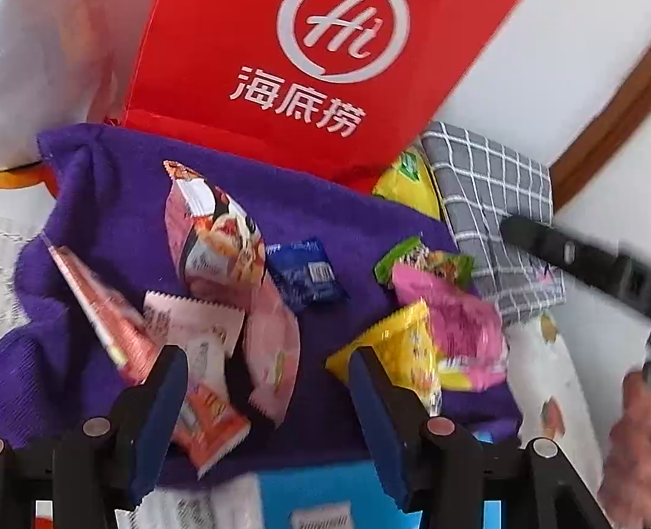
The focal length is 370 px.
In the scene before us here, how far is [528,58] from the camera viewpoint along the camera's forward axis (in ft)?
1.259

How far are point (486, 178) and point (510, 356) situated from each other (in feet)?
0.709

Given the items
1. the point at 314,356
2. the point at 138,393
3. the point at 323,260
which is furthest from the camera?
the point at 323,260

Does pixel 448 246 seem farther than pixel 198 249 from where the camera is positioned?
Yes

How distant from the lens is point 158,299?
183mm

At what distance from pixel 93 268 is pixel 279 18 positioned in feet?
0.593

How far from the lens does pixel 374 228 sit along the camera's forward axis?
0.329 meters

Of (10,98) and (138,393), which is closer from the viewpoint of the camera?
(138,393)

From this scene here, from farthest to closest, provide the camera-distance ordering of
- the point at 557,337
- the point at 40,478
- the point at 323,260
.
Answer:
the point at 557,337
the point at 323,260
the point at 40,478

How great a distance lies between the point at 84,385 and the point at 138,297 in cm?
6.1

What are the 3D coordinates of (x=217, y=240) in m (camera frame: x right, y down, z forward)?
(-0.048, -0.010, 0.160)

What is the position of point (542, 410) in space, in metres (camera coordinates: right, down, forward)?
(0.252, 0.162, 0.350)

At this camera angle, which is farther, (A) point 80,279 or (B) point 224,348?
(B) point 224,348

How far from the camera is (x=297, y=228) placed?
290mm

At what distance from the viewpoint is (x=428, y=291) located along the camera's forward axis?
0.254 m

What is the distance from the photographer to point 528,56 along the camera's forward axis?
0.382 m

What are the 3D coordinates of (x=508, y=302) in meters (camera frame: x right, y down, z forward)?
(0.197, 0.040, 0.365)

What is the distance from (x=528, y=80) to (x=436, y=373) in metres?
0.436

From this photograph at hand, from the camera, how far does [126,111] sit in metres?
0.207

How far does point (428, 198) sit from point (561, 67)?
328 mm

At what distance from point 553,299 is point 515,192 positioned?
0.536ft

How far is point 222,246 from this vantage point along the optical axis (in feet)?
0.524

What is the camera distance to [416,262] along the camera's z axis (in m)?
0.302
